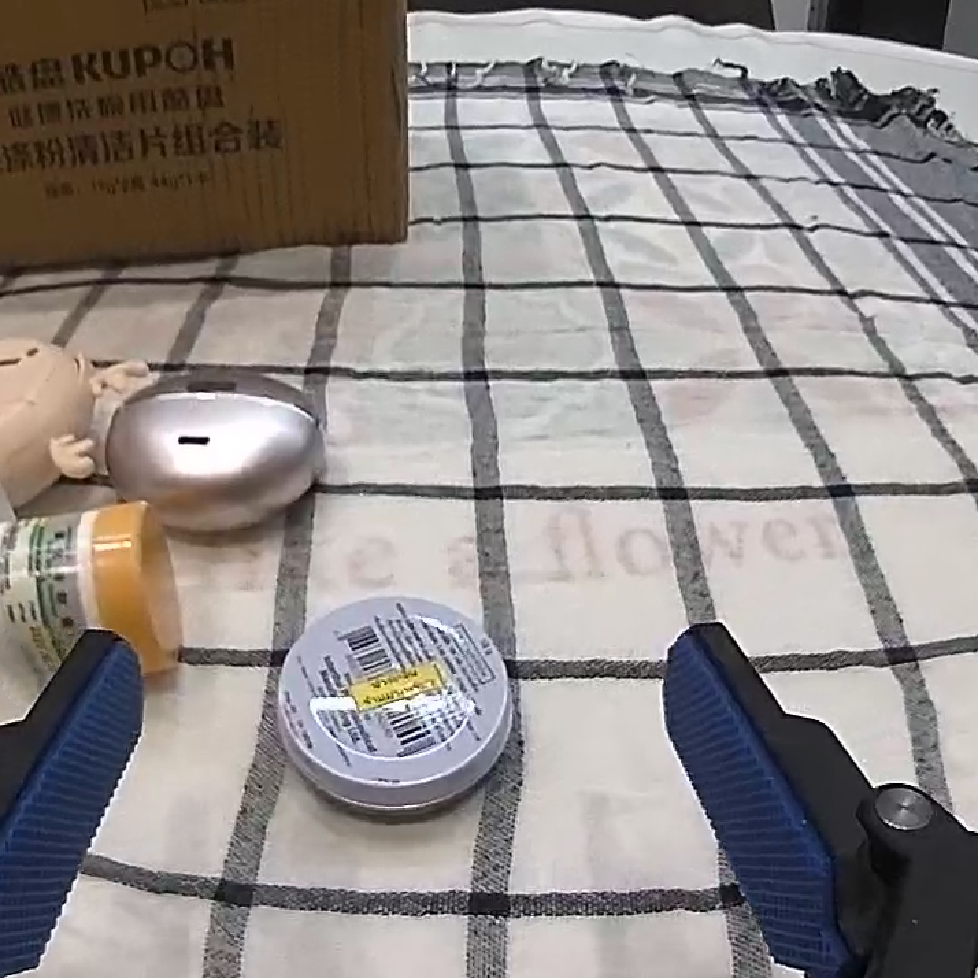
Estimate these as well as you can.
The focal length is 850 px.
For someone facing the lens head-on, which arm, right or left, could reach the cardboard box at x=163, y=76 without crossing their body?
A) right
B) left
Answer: A)
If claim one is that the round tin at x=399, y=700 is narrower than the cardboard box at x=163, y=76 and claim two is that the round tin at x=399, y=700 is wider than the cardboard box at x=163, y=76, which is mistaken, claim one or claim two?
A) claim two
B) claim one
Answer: A)
